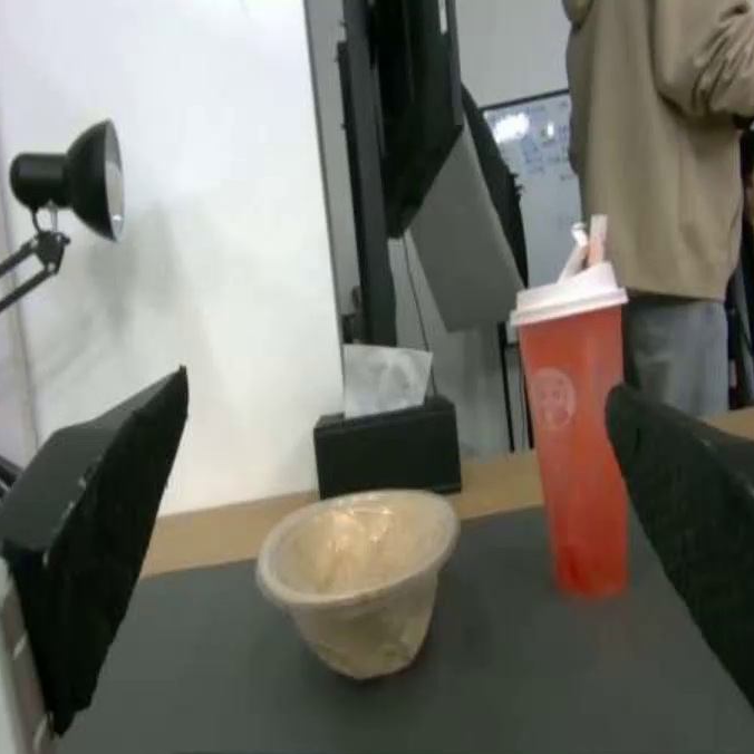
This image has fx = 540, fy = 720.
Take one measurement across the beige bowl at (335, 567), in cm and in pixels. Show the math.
Actual span ~ 13.3 cm
Edge pixels: (265, 545), (434, 599)
Apparent span = sqrt((434 - 265)**2 + (599 - 545)**2) = 177 px
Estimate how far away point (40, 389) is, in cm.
91.5
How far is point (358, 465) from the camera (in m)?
0.75
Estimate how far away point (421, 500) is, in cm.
47.6
